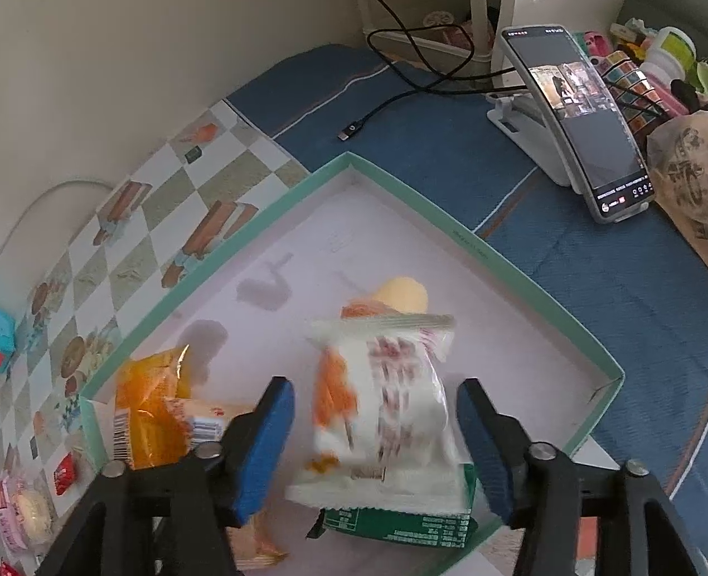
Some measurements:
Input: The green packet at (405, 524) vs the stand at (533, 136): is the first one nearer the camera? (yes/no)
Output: Yes.
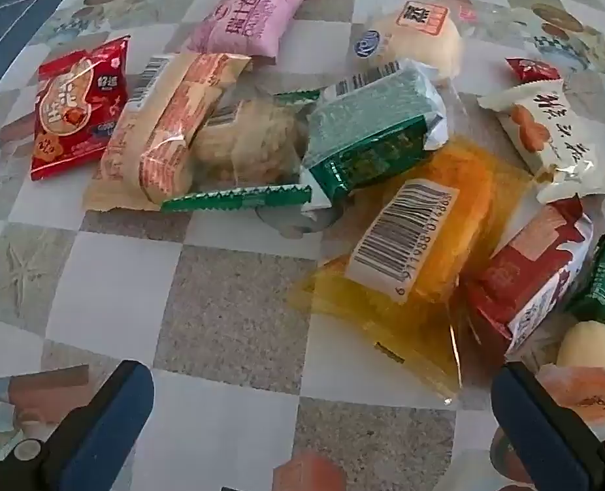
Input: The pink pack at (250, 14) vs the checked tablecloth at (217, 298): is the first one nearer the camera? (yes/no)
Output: No.
